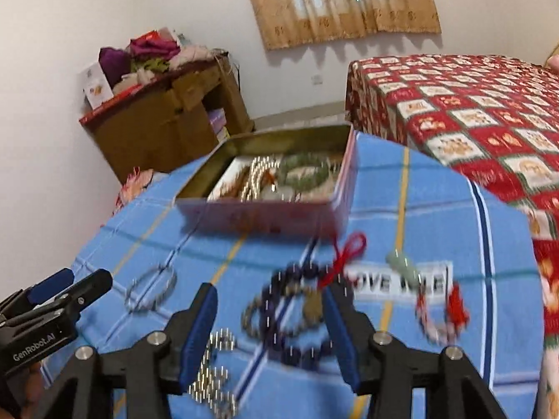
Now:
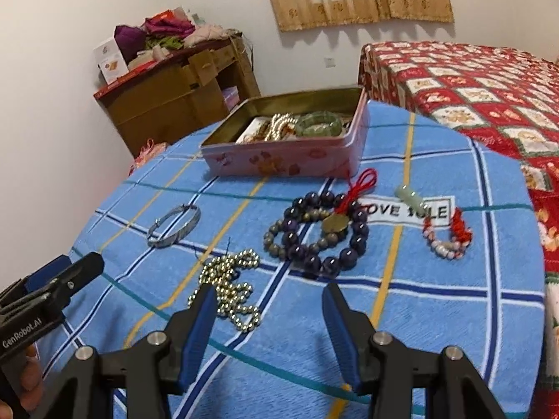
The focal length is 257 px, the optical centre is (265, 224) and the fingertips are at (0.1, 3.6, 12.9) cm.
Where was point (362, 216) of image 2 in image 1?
[347, 294]
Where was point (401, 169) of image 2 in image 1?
[394, 228]
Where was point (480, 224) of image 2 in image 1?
[479, 301]
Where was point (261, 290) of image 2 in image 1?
[239, 376]
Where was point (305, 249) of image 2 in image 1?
[284, 333]
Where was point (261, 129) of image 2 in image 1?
[240, 175]
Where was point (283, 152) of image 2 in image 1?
[262, 211]
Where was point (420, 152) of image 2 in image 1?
[416, 204]
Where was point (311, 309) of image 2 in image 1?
[290, 401]
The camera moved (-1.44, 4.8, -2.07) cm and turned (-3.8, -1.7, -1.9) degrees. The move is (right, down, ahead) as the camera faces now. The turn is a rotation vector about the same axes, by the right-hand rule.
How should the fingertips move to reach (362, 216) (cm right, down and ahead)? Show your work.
Same point in image 1: (347, 294)
Lens distortion: too large to triangulate
Depth by eye ≈ 19.6 cm
Right of the camera ≈ 7.8 cm
Down from the camera ≈ -0.7 cm
Offset = (right, down, depth) - fingertips = (7.8, -0.7, 19.6) - (0.1, 3.6, 12.9) = (7.7, -4.3, 6.7) cm
Between the fingers? no
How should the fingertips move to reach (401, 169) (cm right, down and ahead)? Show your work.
Same point in image 1: (394, 228)
Lens distortion: too large to triangulate
Depth by eye ≈ 22.6 cm
Right of the camera ≈ 13.6 cm
Down from the camera ≈ -5.5 cm
Offset = (right, down, depth) - fingertips = (13.6, -5.5, 22.6) - (0.1, 3.6, 12.9) = (13.5, -9.1, 9.7) cm
Between the fingers? no
